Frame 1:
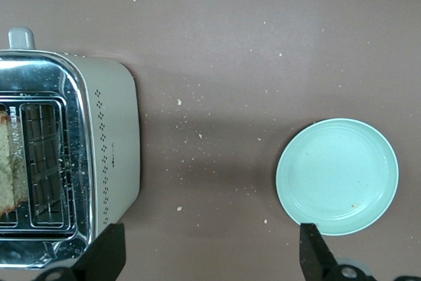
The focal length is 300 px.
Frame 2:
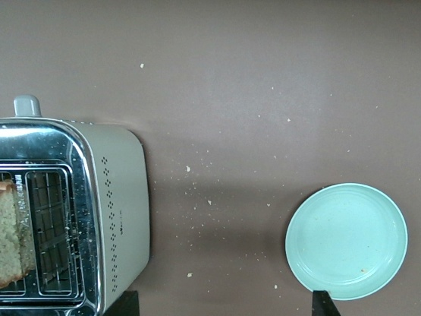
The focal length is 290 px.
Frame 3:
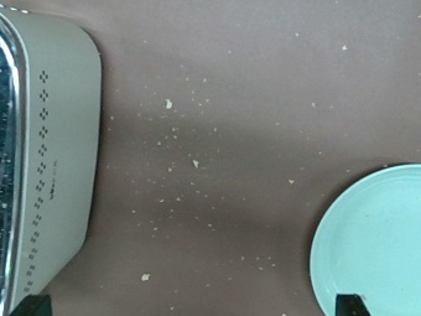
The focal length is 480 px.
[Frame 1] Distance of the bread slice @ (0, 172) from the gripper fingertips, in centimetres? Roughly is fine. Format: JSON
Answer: {"result_cm": 27}
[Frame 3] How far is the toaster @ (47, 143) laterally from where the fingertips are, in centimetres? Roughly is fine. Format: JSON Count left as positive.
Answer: {"left_cm": 12}
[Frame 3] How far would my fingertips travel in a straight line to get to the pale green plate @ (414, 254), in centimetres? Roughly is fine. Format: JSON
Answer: {"result_cm": 38}
